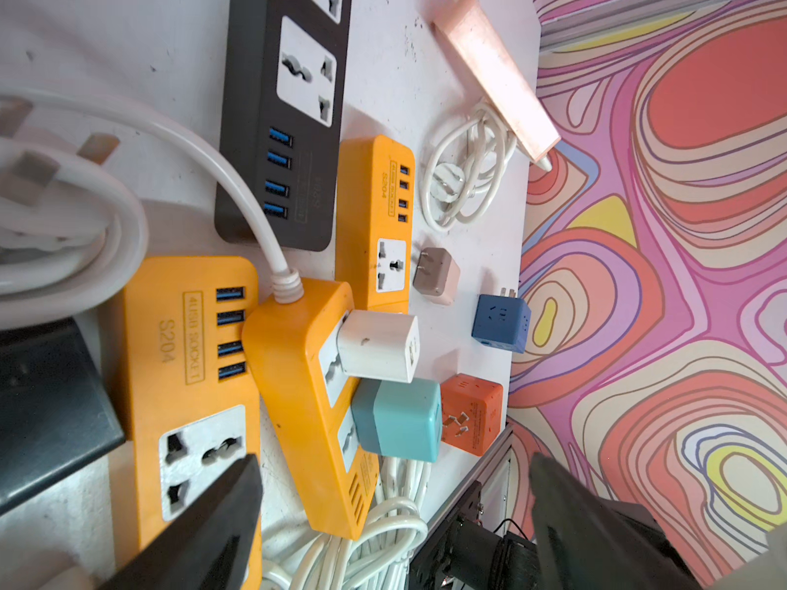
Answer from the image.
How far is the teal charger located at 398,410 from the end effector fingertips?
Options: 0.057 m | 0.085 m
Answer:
0.085 m
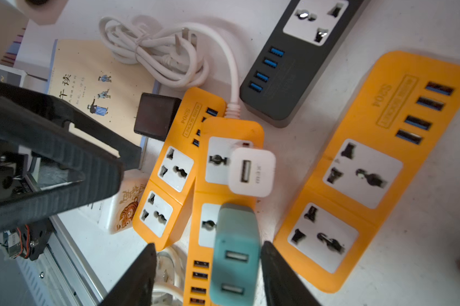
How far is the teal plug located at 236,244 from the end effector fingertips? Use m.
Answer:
0.017 m
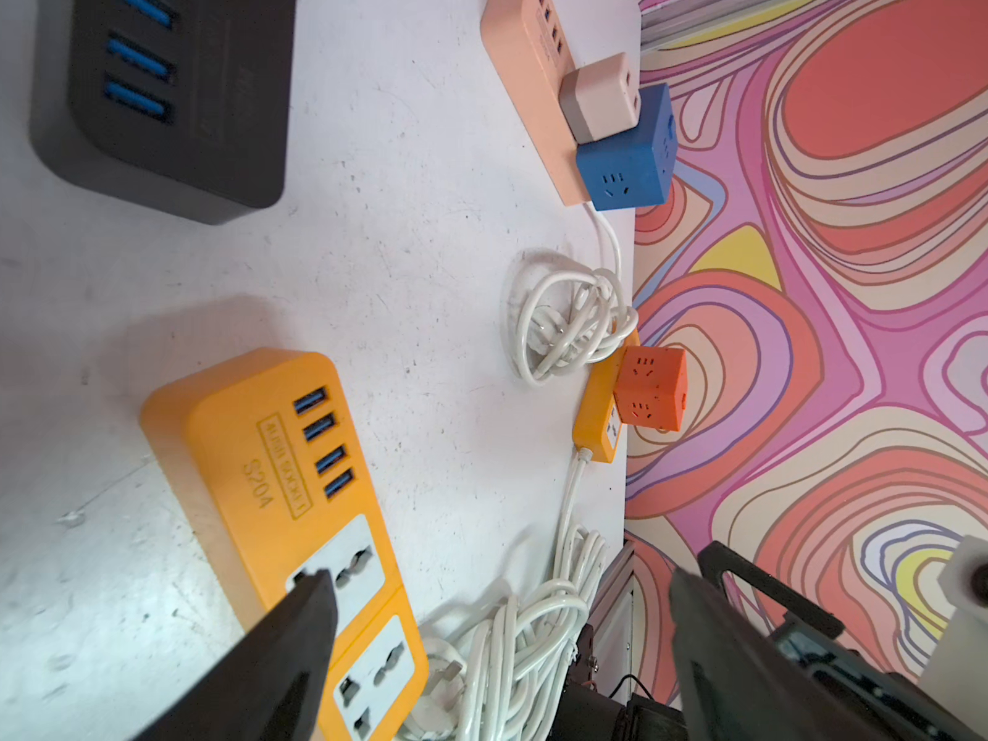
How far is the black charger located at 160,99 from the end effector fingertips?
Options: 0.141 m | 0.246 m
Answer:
0.141 m
